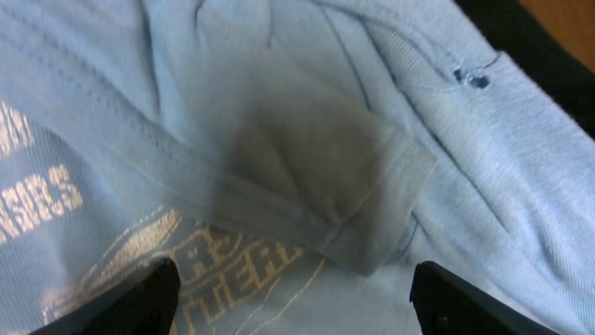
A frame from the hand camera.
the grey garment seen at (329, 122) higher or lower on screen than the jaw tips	higher
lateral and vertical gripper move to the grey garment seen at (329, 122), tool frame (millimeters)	right 11 / up 43
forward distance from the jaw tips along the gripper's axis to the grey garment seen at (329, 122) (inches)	1.0
